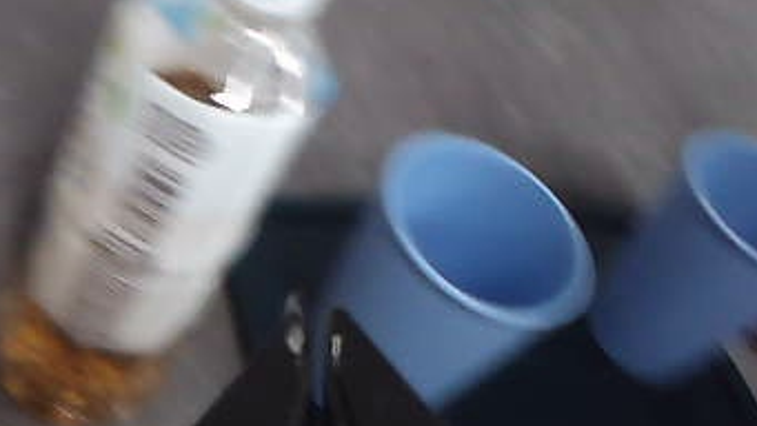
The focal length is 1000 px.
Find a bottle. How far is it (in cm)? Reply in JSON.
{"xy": [209, 76], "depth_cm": 26.4}
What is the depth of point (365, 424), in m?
0.09
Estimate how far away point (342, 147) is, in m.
0.54
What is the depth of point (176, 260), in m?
0.30
